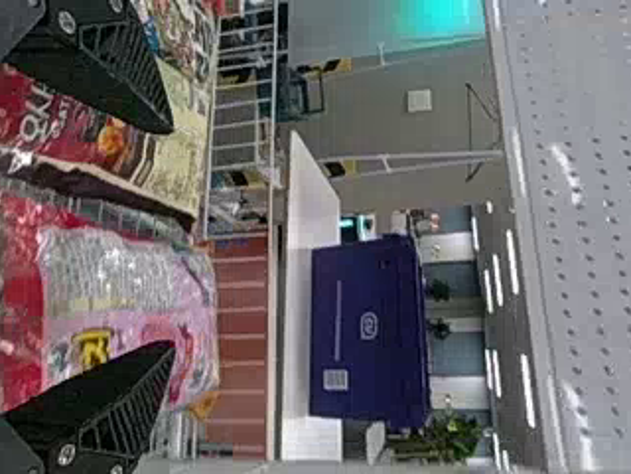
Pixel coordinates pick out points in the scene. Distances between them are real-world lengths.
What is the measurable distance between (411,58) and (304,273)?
5.363 feet

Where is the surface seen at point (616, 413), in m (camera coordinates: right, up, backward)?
(0.246, -0.144, -0.333)

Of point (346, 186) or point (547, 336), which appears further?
point (346, 186)

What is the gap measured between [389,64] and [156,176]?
2301 millimetres

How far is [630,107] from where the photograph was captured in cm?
38.9

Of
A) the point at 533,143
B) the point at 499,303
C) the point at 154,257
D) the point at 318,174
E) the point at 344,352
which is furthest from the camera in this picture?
the point at 499,303

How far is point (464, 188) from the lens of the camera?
2.406 m

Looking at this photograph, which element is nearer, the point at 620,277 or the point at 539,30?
the point at 620,277

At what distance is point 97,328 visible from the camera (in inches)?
10.56

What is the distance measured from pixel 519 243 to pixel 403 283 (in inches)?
33.13

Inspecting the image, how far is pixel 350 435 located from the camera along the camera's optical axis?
5776 millimetres

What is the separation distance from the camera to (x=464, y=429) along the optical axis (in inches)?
322.99

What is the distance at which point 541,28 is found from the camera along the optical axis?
429mm

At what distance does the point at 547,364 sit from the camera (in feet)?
1.160

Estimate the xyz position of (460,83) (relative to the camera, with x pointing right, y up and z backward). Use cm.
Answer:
(77.4, 81.7, -223.3)

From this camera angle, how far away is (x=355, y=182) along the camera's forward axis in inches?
95.28

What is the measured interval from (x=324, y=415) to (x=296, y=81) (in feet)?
5.158

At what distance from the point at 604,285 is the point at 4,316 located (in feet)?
1.416

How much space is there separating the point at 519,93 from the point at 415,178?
1948 millimetres

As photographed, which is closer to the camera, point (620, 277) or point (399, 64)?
point (620, 277)

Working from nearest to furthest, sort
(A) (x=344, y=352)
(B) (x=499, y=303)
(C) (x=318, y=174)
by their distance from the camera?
(A) (x=344, y=352) < (C) (x=318, y=174) < (B) (x=499, y=303)

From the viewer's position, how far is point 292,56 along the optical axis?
102.62 inches

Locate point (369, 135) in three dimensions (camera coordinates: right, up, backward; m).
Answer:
(0.297, 0.554, -2.321)
